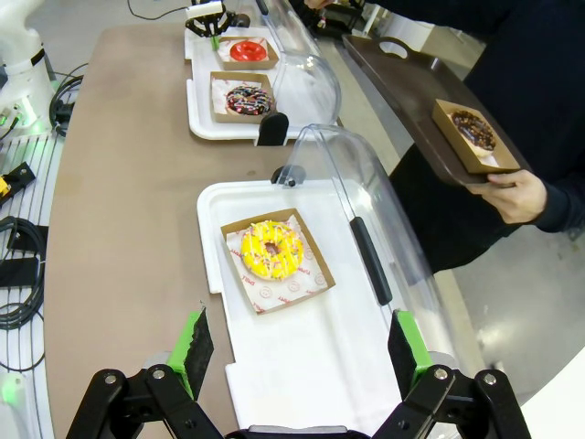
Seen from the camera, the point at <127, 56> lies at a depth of 67.5 centimetres.
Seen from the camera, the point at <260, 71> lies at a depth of 72.8 centimetres.
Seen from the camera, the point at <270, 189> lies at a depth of 54.4 centimetres.
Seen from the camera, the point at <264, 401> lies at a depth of 39.1 centimetres.
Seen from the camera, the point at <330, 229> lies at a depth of 55.7 centimetres.
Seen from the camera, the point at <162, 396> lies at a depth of 7.9 centimetres.
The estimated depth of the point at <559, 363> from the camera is 171.3 centimetres.
